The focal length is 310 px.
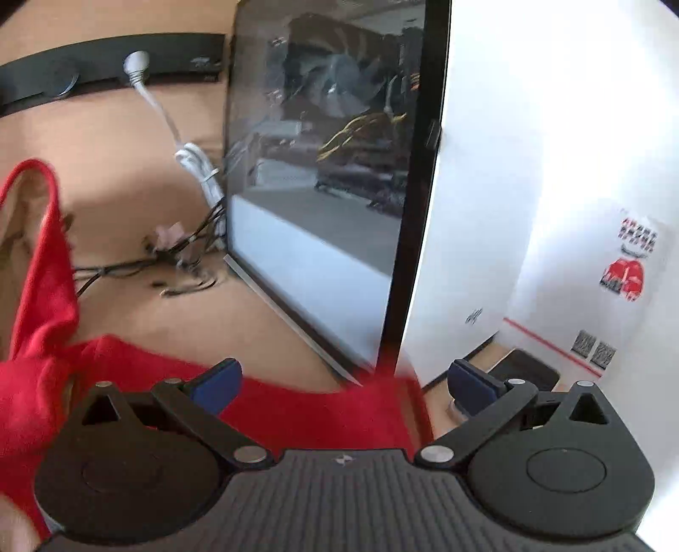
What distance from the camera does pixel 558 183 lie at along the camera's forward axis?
24.4cm

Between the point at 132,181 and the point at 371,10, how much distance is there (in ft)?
1.394

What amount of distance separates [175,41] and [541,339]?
0.618 meters

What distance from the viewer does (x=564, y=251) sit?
254 mm

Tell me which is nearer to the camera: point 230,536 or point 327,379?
point 230,536

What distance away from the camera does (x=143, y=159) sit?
0.401m

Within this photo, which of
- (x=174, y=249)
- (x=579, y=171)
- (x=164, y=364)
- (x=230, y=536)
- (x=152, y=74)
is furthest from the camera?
(x=174, y=249)

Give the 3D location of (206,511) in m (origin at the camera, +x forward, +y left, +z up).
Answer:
(0.040, 0.022, -0.036)

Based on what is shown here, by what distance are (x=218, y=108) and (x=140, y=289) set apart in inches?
12.00

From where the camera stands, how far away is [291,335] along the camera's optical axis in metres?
0.341

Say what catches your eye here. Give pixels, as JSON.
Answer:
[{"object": "garment", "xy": [318, 408]}, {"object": "computer case", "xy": [331, 191]}]

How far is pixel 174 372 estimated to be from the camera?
10.48 inches

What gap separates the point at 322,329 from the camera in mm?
288

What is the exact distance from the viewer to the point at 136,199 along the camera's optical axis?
1.376 ft

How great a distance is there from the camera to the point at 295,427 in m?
0.225

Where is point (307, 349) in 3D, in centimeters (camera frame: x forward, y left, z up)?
(32.1, 3.6, -6.2)

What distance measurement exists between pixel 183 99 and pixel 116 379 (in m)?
0.411
